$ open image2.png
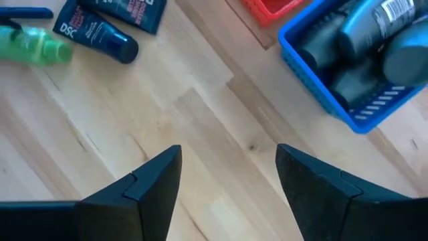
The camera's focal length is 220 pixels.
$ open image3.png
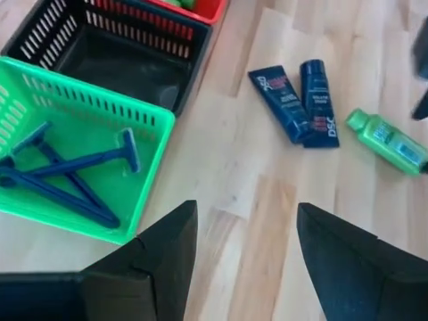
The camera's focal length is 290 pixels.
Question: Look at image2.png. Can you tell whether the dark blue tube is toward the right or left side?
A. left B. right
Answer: A

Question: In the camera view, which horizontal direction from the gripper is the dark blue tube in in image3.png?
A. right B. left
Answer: A

